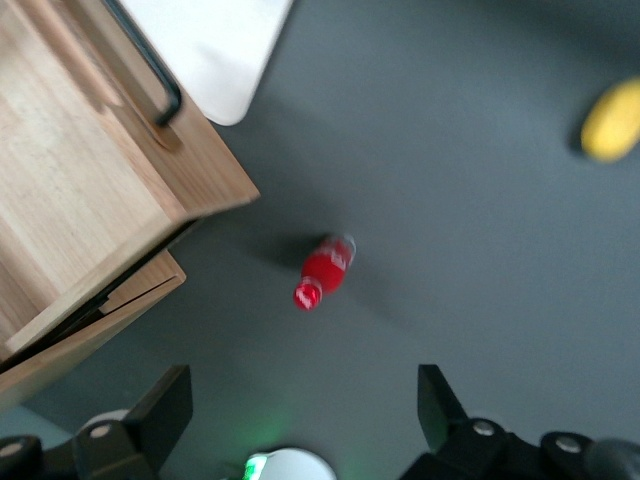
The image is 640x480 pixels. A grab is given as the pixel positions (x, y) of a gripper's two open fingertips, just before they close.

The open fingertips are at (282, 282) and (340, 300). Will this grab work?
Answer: Yes

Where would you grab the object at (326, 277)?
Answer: [[298, 273], [329, 297]]

